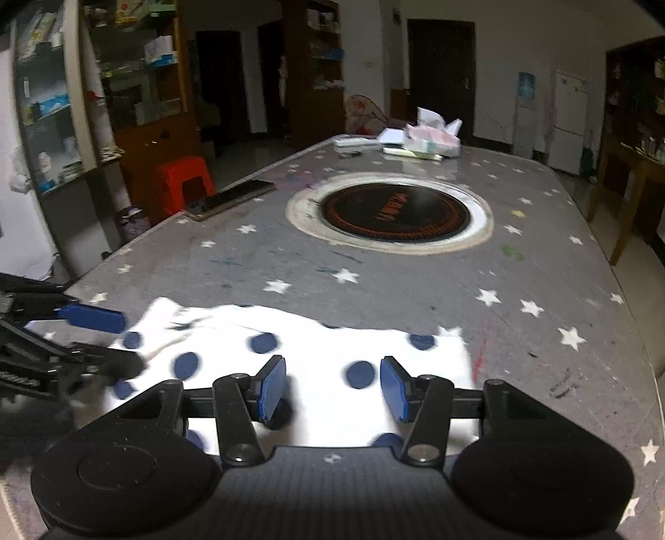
Does the cloth at 332,344 or the red stool at 185,182 sit farther from the camera? red stool
Distance of pixel 322,409 from the lens, in mm? 162
How far into the scene is pixel 309,160, counting from the camera, in mm? 710
Under 75 mm from the camera, pixel 392,398? Return a boolean. false
Which has the larger depth value, pixel 300,128 or pixel 425,303? pixel 300,128
Estimate depth: pixel 289,121. I need it in mm. 3569
Determine the distance from the red stool at 185,182 to the cloth at 332,344. I need it in mm. 1948
